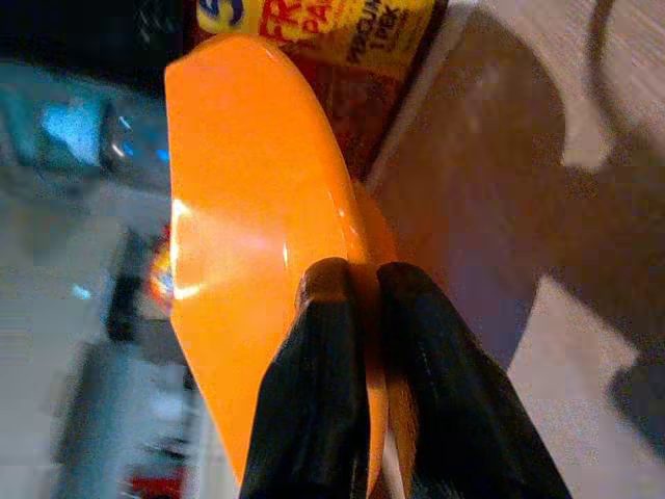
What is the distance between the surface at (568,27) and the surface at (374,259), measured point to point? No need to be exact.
Approximately 0.09 m.
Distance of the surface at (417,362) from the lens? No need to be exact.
Approximately 0.07 m.
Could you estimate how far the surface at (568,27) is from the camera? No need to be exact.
Approximately 0.11 m.
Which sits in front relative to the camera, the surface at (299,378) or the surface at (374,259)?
The surface at (299,378).
